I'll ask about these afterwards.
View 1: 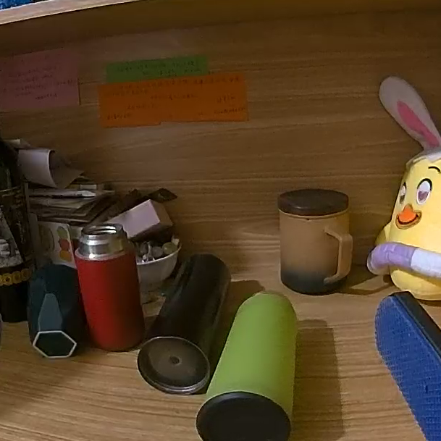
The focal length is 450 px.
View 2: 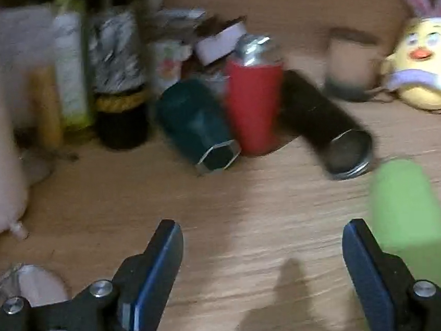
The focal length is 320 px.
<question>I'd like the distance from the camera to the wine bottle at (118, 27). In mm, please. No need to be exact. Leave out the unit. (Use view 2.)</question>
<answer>277</answer>
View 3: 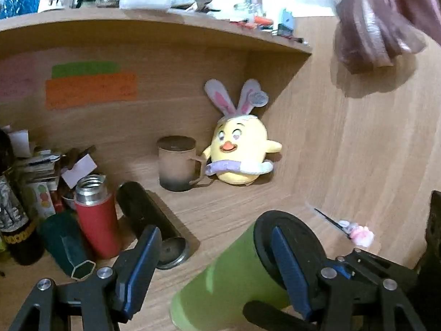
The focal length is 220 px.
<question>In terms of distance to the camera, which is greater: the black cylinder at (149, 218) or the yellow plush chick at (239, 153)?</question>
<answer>yellow plush chick</answer>
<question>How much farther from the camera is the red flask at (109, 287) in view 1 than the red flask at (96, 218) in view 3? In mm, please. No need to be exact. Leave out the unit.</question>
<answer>150</answer>
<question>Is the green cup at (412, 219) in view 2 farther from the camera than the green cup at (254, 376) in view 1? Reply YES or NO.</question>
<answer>NO</answer>
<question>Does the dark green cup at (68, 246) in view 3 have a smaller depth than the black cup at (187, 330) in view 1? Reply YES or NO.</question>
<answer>YES</answer>
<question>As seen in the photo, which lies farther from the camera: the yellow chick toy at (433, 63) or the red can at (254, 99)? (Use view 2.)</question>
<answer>yellow chick toy</answer>
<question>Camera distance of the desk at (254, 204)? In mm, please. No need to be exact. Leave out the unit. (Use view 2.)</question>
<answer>294</answer>
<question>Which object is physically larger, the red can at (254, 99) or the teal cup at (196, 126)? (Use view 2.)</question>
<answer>red can</answer>
